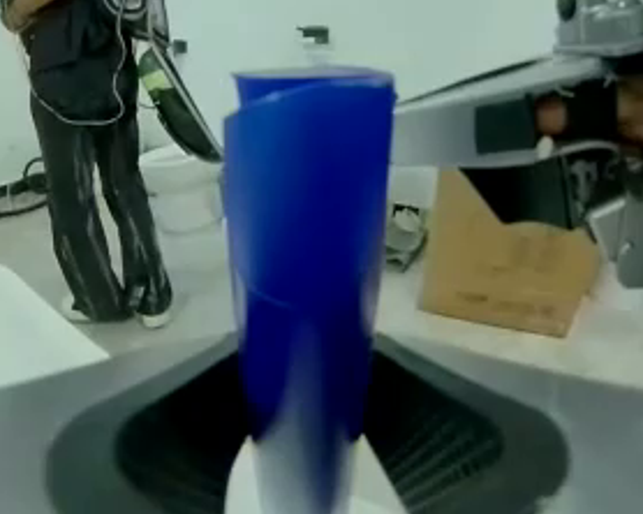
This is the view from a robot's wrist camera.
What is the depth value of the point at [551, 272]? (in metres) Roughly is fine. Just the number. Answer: 1.02
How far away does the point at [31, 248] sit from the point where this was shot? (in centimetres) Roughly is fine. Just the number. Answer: 153
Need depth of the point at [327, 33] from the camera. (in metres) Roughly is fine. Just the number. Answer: 1.62
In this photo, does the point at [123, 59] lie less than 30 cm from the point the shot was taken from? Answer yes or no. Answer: No
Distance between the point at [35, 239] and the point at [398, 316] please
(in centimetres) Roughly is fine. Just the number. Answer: 187
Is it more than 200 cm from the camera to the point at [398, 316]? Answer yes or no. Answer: No
